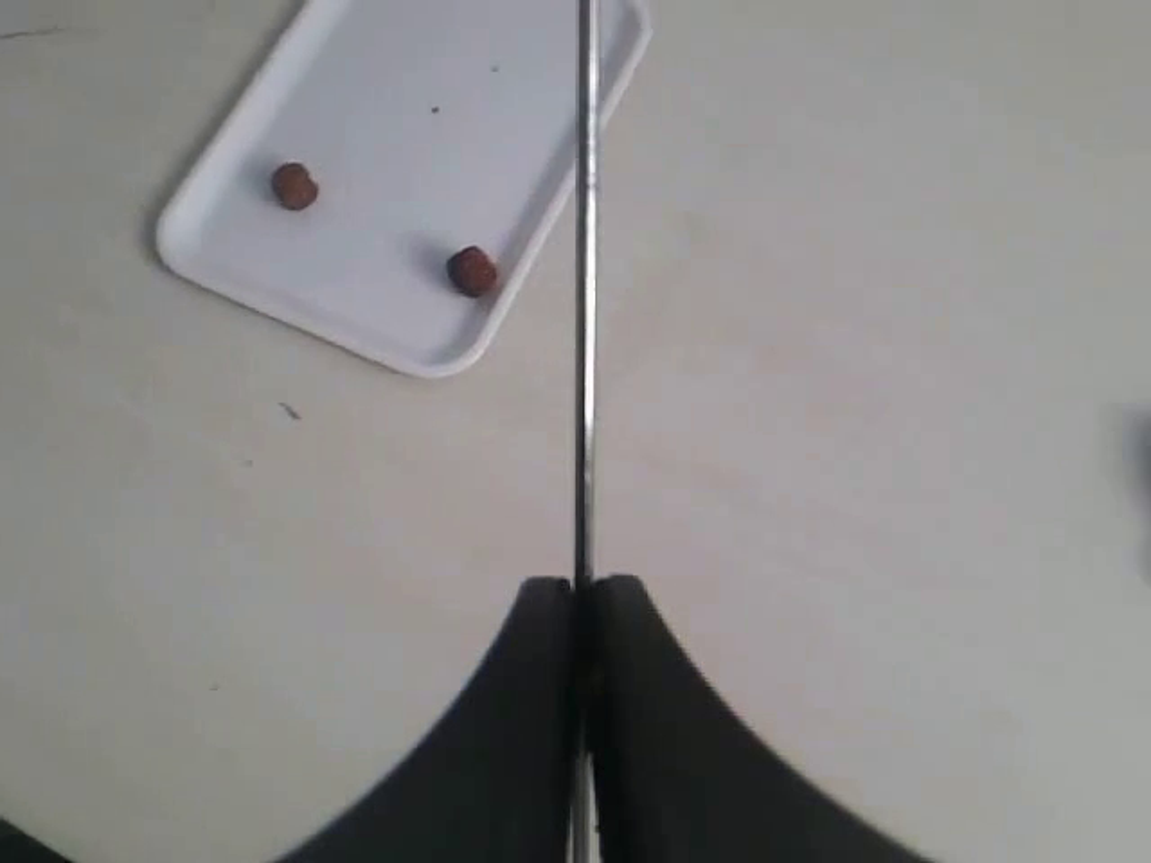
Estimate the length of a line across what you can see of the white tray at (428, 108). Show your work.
Real span: about 19.3 cm
Edges: (257, 75), (549, 227)
Apparent span = sqrt((549 - 257)^2 + (227 - 75)^2) = 329 px
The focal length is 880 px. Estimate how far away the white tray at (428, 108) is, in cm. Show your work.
Depth = focal length * real span / apparent span = 880 * 19.3 / 329 = 51.6 cm
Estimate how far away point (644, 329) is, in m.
0.469
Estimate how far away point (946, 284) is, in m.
0.474
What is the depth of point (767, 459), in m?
0.447
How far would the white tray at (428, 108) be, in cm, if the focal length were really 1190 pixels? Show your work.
Depth = focal length * real span / apparent span = 1190 * 19.3 / 329 = 69.8 cm
